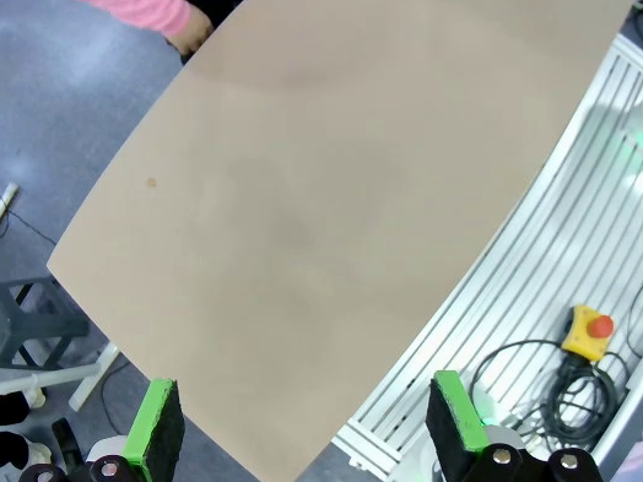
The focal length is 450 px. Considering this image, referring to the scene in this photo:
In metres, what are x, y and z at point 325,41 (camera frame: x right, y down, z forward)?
(0.009, -0.342, 0.712)

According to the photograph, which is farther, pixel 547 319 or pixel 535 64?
pixel 547 319

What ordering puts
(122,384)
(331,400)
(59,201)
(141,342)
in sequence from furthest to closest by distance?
(59,201)
(122,384)
(141,342)
(331,400)

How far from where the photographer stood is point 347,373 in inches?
24.81

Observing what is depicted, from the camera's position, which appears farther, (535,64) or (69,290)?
(69,290)

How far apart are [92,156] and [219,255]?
1.450 m

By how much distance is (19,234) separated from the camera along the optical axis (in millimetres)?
1806

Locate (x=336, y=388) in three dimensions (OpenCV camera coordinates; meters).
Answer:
(0.023, 0.215, 0.630)

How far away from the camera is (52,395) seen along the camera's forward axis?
5.502 ft

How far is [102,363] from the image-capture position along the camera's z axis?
160.7cm

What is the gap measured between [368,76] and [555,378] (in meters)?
0.618

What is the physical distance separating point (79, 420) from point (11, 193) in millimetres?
1141

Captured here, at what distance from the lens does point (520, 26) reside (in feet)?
2.181

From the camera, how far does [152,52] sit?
5.941 ft

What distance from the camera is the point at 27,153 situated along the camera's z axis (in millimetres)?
1863

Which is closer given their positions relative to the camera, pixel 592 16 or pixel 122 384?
pixel 592 16

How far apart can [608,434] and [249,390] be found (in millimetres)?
630

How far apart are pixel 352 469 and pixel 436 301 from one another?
1.122 metres

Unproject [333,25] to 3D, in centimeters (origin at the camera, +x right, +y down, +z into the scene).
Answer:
(2.3, -37.6, 71.5)

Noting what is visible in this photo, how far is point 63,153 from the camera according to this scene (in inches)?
71.58

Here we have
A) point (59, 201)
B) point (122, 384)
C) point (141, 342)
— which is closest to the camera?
point (141, 342)

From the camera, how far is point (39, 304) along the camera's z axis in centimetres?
171.2

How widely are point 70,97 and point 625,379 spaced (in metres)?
2.356
